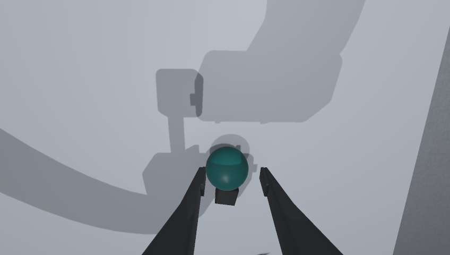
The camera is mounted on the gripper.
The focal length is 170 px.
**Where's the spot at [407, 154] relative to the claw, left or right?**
right

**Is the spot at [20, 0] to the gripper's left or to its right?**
left

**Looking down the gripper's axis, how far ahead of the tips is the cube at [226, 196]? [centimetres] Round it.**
4 centimetres

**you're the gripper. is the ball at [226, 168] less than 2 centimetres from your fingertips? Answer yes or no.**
no

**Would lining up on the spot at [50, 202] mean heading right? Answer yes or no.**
no

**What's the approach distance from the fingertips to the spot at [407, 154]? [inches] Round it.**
3 inches

